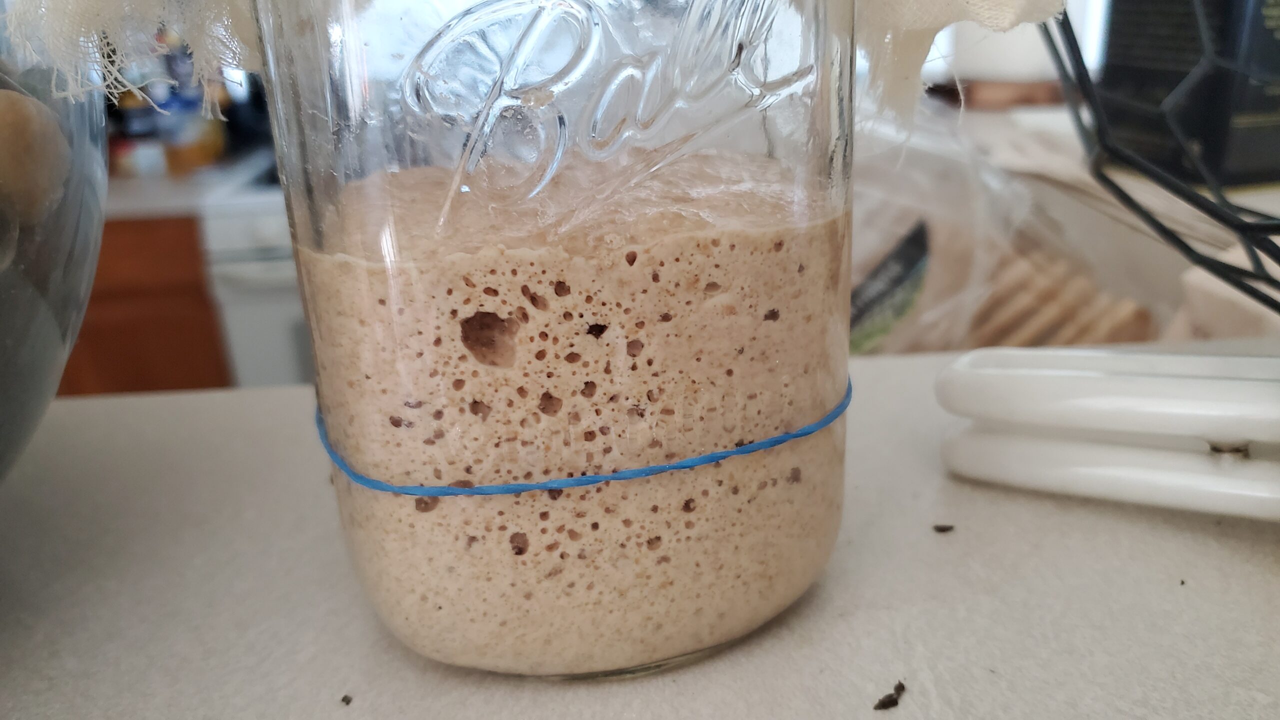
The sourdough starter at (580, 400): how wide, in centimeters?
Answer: It's about 8.4 cm across.
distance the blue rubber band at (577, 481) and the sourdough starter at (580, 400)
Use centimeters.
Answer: About 1.3 cm.
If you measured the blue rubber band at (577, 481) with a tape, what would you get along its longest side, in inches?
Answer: Best guess, 3.2 in.
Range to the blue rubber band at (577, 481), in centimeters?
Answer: I'd estimate 17.5 cm.
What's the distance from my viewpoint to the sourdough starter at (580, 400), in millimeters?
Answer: 173 mm from the camera.
